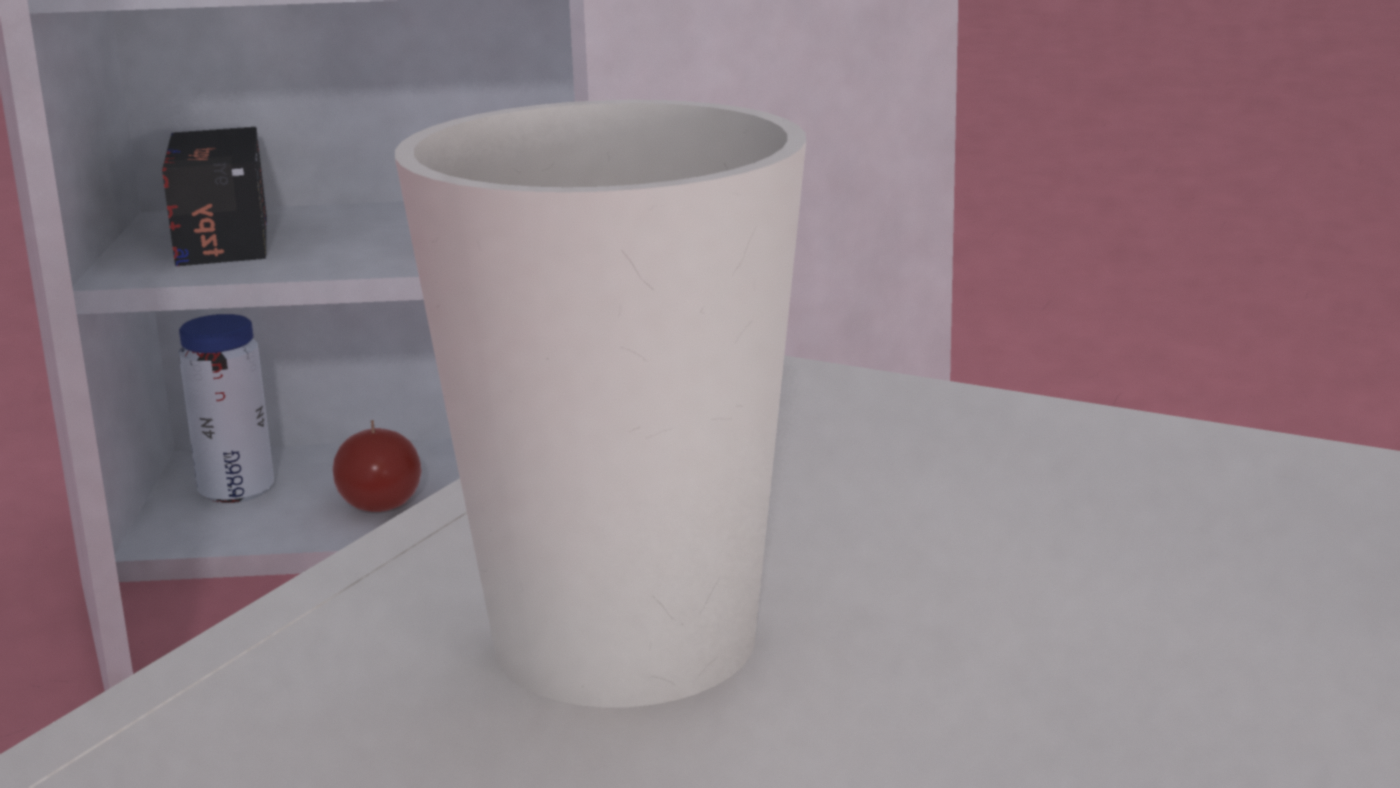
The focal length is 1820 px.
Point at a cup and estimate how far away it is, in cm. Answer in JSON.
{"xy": [611, 376], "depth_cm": 27.8}
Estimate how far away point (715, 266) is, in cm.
27.6
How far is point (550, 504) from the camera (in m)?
0.290
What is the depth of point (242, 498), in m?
1.445
